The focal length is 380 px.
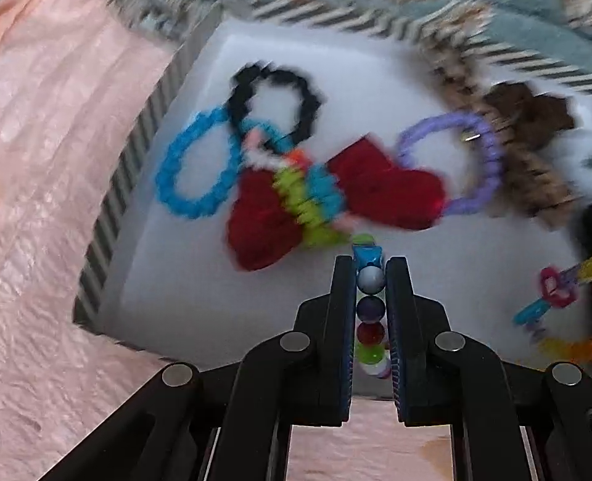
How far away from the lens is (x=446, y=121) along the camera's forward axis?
0.216 meters

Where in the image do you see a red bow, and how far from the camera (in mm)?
(387, 187), 177 mm

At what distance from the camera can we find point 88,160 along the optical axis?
0.664ft

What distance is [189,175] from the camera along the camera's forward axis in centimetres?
20.7

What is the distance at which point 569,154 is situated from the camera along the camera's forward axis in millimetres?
166

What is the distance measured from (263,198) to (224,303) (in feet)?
0.179

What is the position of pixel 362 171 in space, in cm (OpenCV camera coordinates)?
(3.3, -3.4, 18.4)

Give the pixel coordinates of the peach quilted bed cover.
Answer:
(3, 208)

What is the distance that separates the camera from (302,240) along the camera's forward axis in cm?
17.6

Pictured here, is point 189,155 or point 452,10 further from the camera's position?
point 452,10

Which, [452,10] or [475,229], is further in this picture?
[452,10]

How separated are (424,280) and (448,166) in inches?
2.90

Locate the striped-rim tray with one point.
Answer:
(134, 169)

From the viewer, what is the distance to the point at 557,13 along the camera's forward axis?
23.0cm

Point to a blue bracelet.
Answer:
[197, 171]

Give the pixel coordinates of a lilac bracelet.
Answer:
(450,162)

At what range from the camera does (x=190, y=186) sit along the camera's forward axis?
0.204 metres

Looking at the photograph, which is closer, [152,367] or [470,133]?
[152,367]

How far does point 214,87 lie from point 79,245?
0.432ft

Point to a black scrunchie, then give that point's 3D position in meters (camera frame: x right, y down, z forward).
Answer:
(274, 103), at (-0.015, -0.084, 0.227)

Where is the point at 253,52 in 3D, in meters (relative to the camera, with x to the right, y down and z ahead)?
(-0.034, -0.130, 0.245)

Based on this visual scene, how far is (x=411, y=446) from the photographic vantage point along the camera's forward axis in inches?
6.15

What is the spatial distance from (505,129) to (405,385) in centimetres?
19.1
